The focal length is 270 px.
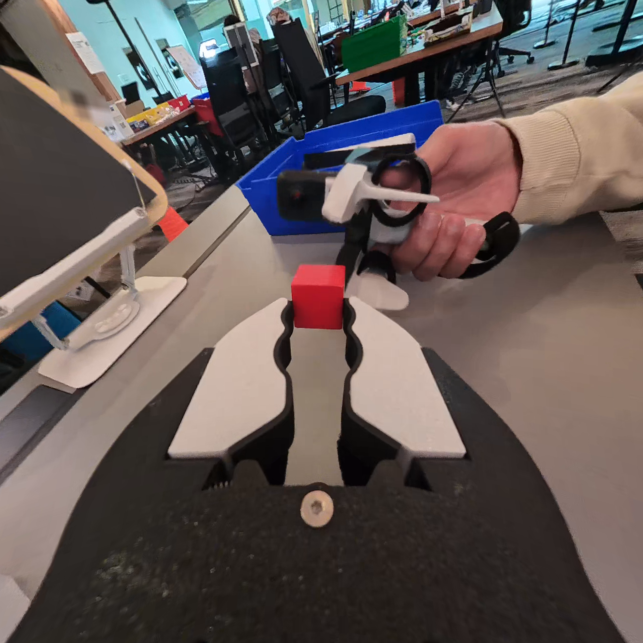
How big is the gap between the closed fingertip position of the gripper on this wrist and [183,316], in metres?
0.341

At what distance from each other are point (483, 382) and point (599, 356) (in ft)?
0.279

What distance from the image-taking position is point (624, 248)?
1.063 meters

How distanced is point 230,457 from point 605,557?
20.6 cm

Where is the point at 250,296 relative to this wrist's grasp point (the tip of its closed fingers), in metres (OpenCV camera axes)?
(-0.102, -0.027, 0.251)

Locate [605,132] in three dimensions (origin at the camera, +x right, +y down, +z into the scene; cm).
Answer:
(22.8, -15.2, 21.7)

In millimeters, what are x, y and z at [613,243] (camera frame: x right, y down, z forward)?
(292, -78, 270)

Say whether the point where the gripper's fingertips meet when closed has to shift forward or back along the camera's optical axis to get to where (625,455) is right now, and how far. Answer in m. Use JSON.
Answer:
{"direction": "forward", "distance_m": 0.020}

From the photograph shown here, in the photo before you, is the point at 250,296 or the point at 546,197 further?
the point at 250,296

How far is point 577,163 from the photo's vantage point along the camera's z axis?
0.219m

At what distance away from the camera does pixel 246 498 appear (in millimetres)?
50

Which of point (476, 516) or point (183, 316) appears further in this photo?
point (183, 316)

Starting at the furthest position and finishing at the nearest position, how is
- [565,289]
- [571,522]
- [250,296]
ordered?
[250,296]
[565,289]
[571,522]

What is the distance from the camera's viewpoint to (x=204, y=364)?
86 mm

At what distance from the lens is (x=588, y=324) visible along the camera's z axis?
0.223 meters

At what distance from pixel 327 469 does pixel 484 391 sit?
0.137 metres

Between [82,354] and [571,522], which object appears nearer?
[571,522]

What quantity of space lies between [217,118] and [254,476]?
3165 millimetres

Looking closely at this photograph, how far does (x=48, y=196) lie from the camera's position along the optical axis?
1.046ft

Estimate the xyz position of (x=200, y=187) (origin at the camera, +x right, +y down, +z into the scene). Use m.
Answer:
(-1.570, -1.740, 3.499)

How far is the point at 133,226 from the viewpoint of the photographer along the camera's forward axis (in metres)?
0.366

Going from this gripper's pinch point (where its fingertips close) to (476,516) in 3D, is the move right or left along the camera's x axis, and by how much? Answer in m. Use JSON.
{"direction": "right", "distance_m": 0.031}

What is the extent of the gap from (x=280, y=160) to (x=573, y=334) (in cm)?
52.9

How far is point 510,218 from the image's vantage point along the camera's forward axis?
20.0 cm

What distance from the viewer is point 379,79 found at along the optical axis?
1403mm

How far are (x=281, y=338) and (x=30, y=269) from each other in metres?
0.361

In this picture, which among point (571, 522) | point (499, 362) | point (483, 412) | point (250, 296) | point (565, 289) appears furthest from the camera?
point (250, 296)
